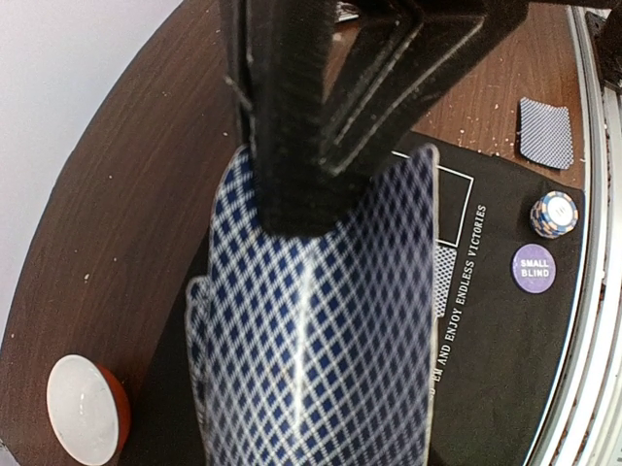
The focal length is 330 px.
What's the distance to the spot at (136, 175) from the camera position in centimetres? 36.7 centimetres.
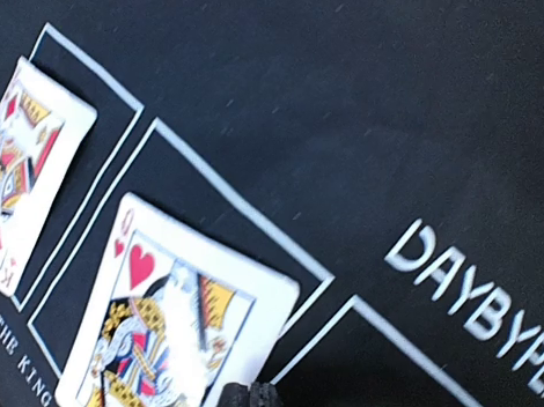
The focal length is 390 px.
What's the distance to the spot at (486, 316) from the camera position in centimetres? 8.2 centimetres.
